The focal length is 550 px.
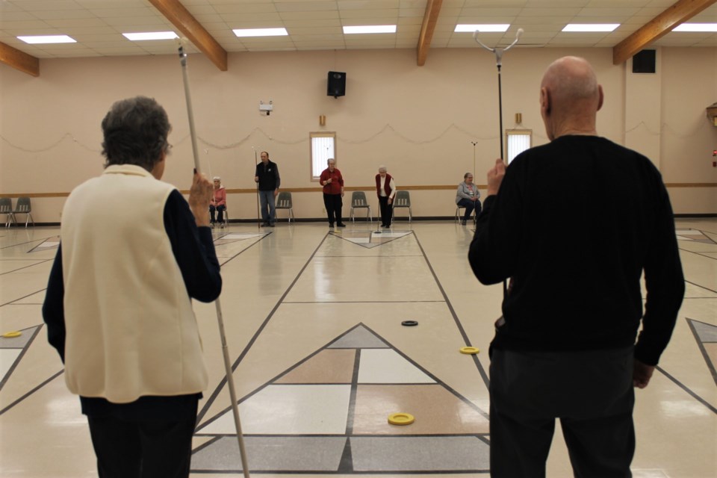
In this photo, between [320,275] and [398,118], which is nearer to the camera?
[320,275]

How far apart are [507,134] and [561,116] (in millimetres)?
11790

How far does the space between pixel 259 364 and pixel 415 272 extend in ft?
10.5

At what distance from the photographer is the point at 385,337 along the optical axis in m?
3.94

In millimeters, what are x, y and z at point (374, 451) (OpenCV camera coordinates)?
(67, 892, 2316)

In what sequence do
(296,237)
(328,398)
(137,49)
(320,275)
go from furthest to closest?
(137,49) > (296,237) > (320,275) > (328,398)

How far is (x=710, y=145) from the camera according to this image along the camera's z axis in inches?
494

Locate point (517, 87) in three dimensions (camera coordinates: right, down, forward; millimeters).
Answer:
(3585, -3433, 12469)

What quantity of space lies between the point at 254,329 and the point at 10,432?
5.93ft

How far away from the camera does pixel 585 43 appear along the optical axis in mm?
12328

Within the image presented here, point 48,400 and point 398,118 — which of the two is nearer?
point 48,400

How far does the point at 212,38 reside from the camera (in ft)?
38.0

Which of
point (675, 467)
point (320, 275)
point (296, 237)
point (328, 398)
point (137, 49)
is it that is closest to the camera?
point (675, 467)

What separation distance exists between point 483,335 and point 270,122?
978 centimetres

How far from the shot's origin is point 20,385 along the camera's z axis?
10.4 ft

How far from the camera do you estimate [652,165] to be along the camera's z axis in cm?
124

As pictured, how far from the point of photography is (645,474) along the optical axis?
211 cm

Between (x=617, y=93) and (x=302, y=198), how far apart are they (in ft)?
24.8

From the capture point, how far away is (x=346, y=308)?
15.6 feet

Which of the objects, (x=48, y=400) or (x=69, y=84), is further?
(x=69, y=84)

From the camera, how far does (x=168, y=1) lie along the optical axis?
30.7ft

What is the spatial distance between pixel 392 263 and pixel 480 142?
6.57 metres

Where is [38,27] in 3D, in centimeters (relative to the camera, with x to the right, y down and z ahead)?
(-625, -414, 1078)
